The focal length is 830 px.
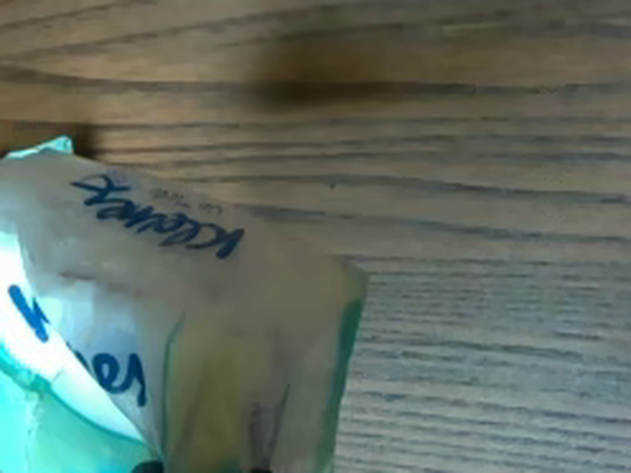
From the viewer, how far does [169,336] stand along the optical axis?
0.284ft

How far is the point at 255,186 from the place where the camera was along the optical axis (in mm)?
197

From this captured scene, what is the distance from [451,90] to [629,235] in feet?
0.158

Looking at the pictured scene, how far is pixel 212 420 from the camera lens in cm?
8.5

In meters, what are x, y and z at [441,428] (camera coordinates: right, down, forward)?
(0.031, 0.047, 0.210)

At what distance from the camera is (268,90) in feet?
0.616

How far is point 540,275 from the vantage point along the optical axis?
18.9 cm

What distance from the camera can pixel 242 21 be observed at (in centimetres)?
18.3

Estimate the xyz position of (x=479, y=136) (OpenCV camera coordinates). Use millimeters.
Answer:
(34, -22, 180)

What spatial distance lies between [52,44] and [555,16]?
0.381ft

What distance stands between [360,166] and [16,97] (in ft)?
0.296

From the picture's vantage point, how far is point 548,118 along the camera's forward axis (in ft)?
0.575

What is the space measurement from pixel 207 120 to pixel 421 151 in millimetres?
51

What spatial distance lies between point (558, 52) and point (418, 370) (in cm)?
8.2

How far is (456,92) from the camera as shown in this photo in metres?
0.178

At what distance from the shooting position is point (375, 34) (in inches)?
6.97

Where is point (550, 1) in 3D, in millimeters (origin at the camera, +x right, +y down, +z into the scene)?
(46, -47, 166)

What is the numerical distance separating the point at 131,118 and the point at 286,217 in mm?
45
